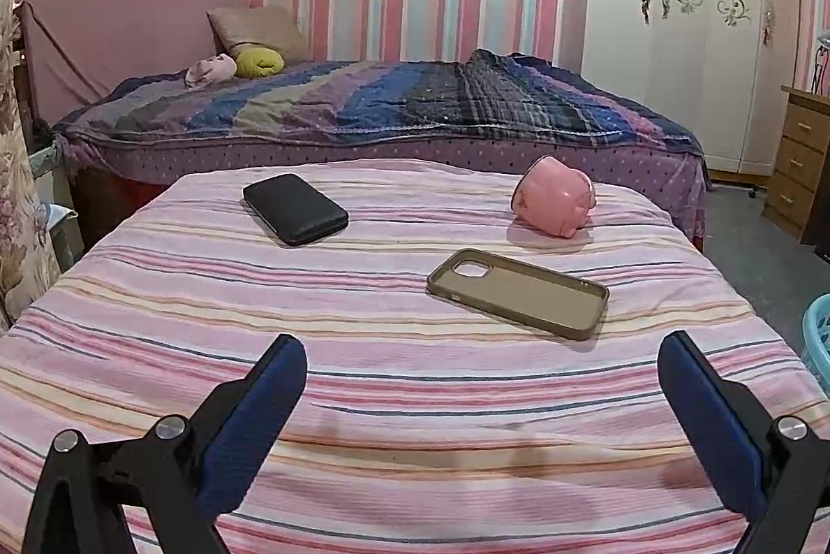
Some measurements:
### The camera is staying still. Which way should the tan phone case at x=558, y=304 move so it's centred from side to side in the photo?
left

### In this gripper camera view, is the pink piggy toy narrow enough to fit between fingers that open to 43 millimeters?
nope

### To get to the pink piggy toy, what vertical direction in the photo does the tan phone case at x=558, y=304 need to move in?
up

